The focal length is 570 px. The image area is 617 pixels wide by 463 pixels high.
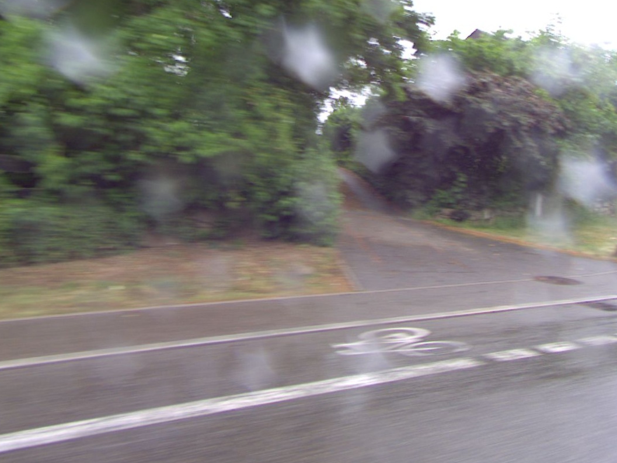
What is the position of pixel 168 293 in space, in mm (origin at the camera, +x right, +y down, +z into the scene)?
(-1729, 739, 7134)

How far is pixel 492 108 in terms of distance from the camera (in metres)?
13.2

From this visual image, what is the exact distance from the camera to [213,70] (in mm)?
8614

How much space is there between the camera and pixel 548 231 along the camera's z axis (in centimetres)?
1491

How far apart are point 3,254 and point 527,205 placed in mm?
14831

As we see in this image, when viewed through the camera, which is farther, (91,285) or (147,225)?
(147,225)

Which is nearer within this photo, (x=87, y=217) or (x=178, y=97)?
(x=87, y=217)

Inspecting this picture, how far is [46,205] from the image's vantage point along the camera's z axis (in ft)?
25.1

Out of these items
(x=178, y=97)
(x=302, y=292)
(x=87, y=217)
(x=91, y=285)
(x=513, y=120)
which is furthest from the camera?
(x=513, y=120)

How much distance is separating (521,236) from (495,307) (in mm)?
6216

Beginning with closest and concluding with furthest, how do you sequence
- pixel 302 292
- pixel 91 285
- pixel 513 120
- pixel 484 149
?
pixel 91 285 → pixel 302 292 → pixel 513 120 → pixel 484 149

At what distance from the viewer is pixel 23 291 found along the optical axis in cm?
669

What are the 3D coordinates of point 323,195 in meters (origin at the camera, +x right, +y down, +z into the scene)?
(0.25, -0.61, 10.01)

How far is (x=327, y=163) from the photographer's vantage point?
33.5 feet

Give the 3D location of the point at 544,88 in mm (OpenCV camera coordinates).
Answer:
(6792, -3962, 16373)

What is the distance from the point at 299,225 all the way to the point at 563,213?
12.1m

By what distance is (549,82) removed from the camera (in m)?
16.1

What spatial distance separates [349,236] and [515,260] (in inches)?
122

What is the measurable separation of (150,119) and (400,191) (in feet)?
30.3

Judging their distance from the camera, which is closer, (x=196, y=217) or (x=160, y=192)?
(x=160, y=192)

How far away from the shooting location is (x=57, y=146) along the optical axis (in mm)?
7775

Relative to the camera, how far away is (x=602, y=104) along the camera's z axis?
18242 millimetres

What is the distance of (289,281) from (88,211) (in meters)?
3.03
